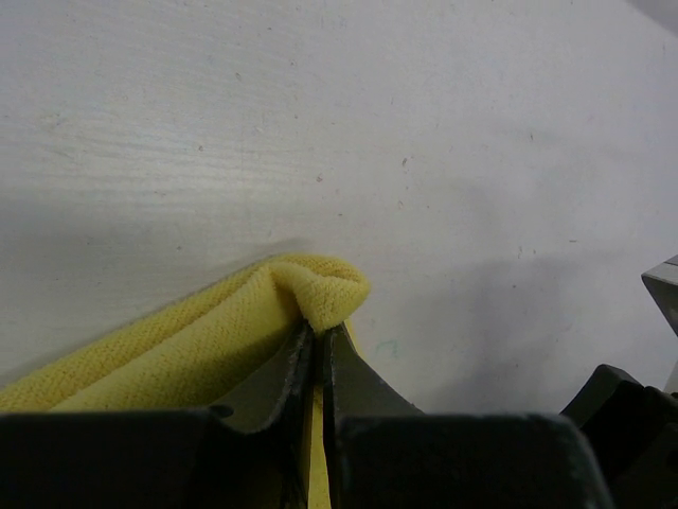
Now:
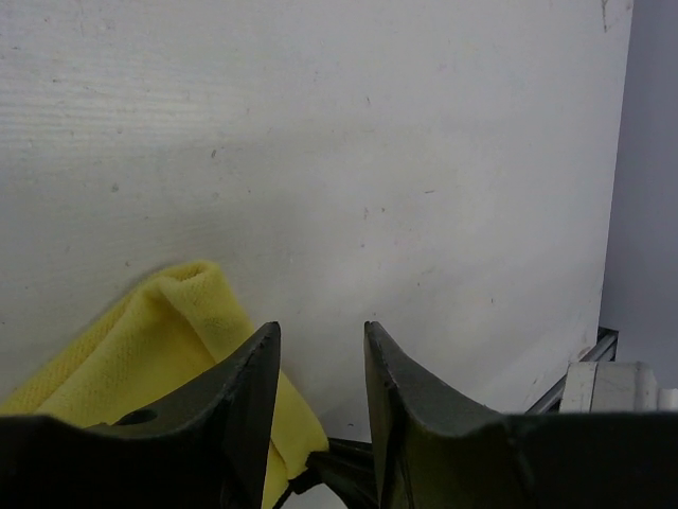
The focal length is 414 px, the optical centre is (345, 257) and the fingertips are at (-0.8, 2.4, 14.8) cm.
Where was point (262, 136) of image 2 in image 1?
[445, 153]
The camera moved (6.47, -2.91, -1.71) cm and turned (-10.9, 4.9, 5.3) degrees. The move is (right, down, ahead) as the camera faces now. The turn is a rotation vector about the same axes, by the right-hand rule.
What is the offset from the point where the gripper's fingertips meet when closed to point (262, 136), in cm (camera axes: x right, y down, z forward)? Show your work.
In image 1: (445, 153)
Lens distortion: small
With the camera's turn undone = (445, 153) rotated by (10.9, -4.9, -5.3) degrees = (400, 59)
Parallax in x = 400 − 262 = 138 px
Pixels from centre = 400 − 345 = 55 px
Depth = (focal length × move right − pixels from centre × move ahead) ÷ parallax = (414 × 6.47 − 55 × (-1.71)) ÷ 138 = (2678.58 − (-94.05)) ÷ 138 = 2772.63 ÷ 138 = 20.1 cm
Right of the camera = (x − centre x) × depth ÷ focal length = (262 − 345) × 20.1 ÷ 414 = -4.0 cm
Down from the camera = (y − centre y) × depth ÷ focal length = (136 − 257) × 20.1 ÷ 414 = -5.9 cm
From the fingertips = (right, down, depth) − fingertips = (-4.0, -5.9, 20.1) − (-0.8, 2.4, 14.8) = (-3.2, -8.3, 5.3) cm
If I closed now, would that point be between the fingertips? no
